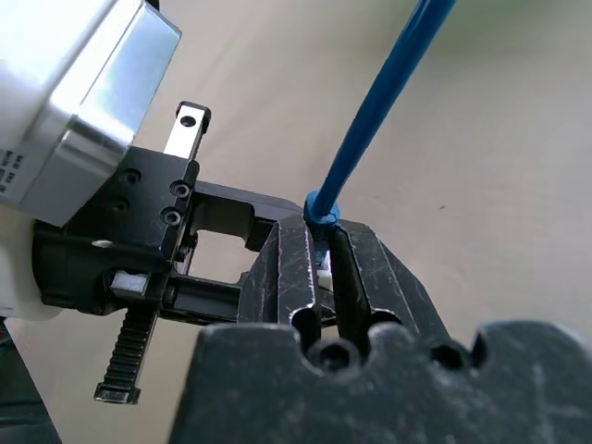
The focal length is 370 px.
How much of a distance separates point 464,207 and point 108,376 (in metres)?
0.134

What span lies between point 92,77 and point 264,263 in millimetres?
47

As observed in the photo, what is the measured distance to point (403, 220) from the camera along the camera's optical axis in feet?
0.497

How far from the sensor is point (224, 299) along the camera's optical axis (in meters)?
0.113

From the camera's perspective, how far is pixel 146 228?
97 millimetres

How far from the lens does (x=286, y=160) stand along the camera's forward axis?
0.201m

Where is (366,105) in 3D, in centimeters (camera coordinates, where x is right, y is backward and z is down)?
(1.5, -7.1, -2.2)

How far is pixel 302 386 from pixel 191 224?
91 mm

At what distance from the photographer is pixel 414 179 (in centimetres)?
15.5

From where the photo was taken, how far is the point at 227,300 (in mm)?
113

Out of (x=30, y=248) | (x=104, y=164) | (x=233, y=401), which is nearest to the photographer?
(x=233, y=401)

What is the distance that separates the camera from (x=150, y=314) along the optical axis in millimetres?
111

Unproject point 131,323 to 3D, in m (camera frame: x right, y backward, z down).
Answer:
(-0.048, -0.110, 0.031)

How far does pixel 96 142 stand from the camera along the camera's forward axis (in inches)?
2.40

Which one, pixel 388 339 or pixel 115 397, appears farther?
pixel 115 397

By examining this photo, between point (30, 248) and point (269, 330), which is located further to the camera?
point (30, 248)

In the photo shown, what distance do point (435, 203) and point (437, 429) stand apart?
11.9 cm

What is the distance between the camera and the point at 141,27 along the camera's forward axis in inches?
2.68

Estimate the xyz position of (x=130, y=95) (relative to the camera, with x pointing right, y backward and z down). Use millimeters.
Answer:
(-29, -65, -22)

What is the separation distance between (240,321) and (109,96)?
0.045m

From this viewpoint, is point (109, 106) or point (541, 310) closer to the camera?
point (109, 106)

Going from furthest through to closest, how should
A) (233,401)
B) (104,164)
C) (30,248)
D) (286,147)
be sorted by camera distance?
(286,147) → (30,248) → (104,164) → (233,401)

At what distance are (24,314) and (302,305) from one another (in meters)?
0.086
